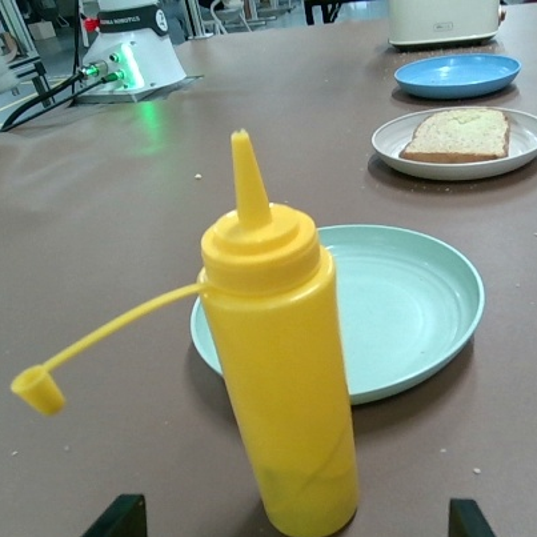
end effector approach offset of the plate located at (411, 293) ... 22.5 cm
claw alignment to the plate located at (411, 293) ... Right: 6.8 cm, then up: 5.5 cm
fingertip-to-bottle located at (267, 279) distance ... 7.4 cm
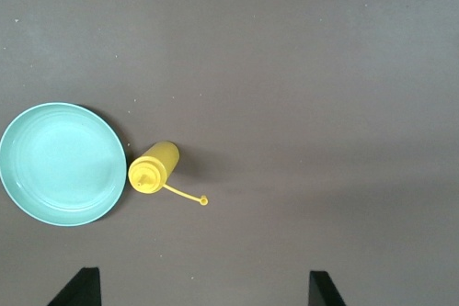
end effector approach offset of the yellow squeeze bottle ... 26.7 cm
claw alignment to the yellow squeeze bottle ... Left: 8.4 cm, then up: 0.3 cm
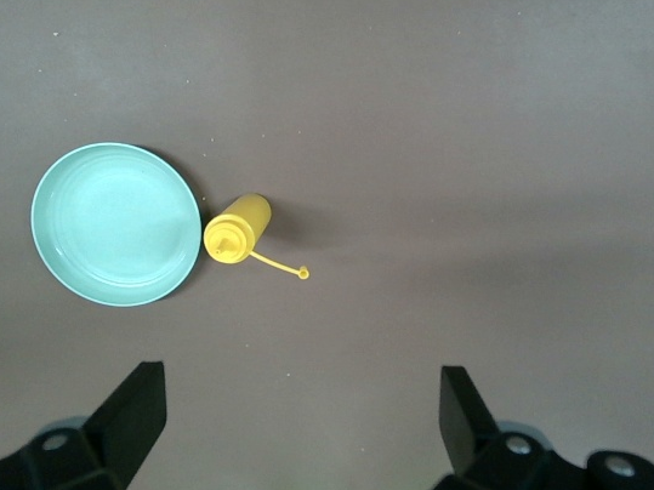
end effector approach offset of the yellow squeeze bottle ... 26.5 cm
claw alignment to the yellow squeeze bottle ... Left: 8.1 cm, then up: 0.4 cm
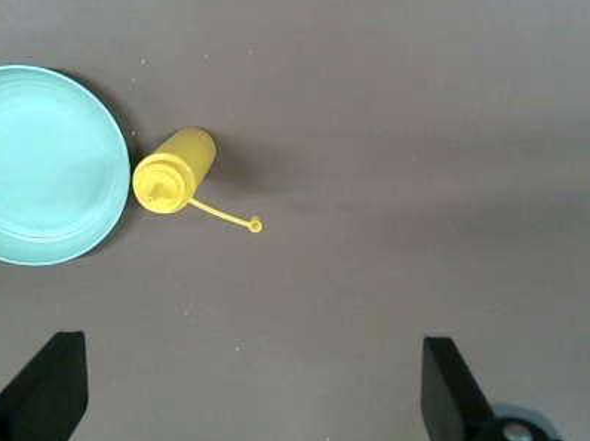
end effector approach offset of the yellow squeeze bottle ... 26.3 cm
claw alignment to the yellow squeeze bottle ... Left: 8.3 cm, then up: 0.1 cm
